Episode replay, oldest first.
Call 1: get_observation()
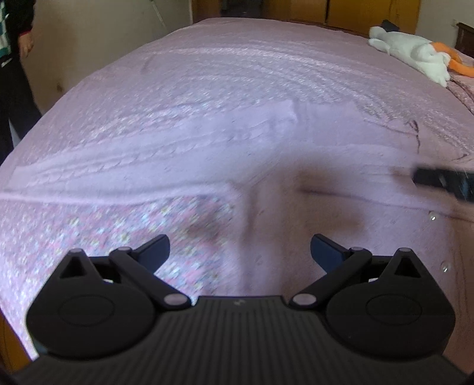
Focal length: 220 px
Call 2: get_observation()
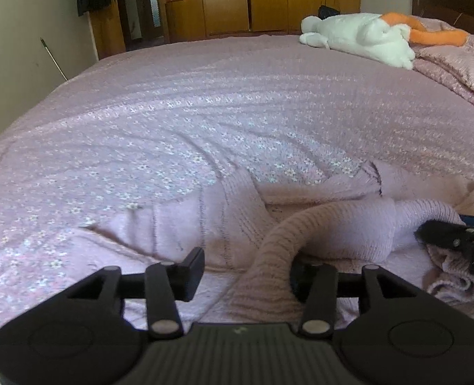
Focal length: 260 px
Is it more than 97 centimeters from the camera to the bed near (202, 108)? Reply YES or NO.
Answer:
NO.
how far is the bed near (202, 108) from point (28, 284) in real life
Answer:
That's roughly 36.3 centimeters.
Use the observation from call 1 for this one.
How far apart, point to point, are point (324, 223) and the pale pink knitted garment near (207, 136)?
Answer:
Looks like 18.1 centimeters.
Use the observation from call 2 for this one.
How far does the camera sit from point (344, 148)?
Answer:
Maybe 30.8 centimeters.
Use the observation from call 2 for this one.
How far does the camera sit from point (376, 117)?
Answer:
38.0 centimeters, roughly.
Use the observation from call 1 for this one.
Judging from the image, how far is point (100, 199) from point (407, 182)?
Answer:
Looks like 38.6 centimeters.
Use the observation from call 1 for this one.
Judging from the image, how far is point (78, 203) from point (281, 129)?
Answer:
It comes to 27.9 centimeters.
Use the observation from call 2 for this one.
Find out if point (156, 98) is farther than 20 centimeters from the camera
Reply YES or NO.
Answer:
YES.
